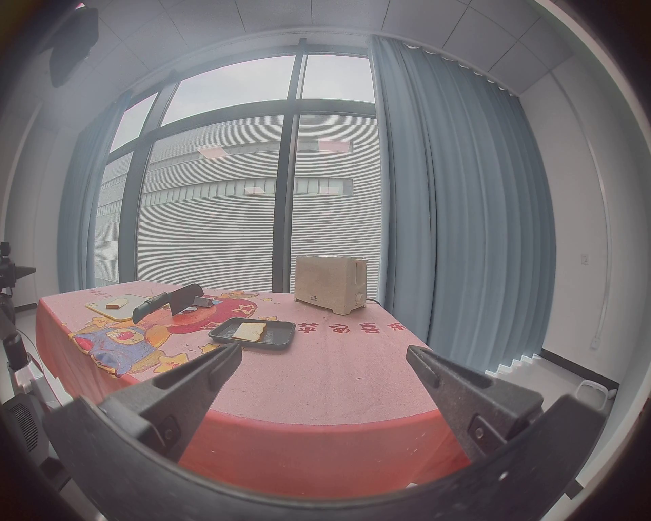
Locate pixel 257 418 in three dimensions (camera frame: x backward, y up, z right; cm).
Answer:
(-14.1, -16.4, -7.0)

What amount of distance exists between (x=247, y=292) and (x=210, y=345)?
427 mm

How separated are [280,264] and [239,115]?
1208 mm

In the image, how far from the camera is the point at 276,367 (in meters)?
0.236

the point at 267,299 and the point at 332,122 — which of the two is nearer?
the point at 267,299

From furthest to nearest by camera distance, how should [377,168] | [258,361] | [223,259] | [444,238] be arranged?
[223,259] → [377,168] → [444,238] → [258,361]

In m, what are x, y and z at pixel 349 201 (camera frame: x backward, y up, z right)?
(-1.048, 0.362, 0.150)

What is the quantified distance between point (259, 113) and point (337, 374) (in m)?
1.595

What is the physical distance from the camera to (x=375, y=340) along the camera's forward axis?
33.1 cm

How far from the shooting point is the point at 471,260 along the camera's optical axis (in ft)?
2.862

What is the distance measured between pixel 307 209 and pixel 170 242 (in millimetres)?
1122

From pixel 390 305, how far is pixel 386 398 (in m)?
0.761

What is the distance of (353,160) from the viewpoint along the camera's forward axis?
103.5 centimetres

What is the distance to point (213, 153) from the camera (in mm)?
1077

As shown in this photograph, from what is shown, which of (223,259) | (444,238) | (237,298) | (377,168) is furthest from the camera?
(223,259)

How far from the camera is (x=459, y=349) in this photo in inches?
35.85

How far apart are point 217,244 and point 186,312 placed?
0.854 meters

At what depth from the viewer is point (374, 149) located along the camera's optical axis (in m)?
1.021

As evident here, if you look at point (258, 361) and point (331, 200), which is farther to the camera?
point (331, 200)

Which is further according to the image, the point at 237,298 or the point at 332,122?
the point at 332,122

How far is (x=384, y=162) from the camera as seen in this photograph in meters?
0.831

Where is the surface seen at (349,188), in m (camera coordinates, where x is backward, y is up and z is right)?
(-1.044, 0.448, 0.151)

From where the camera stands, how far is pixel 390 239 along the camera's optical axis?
85.6 cm
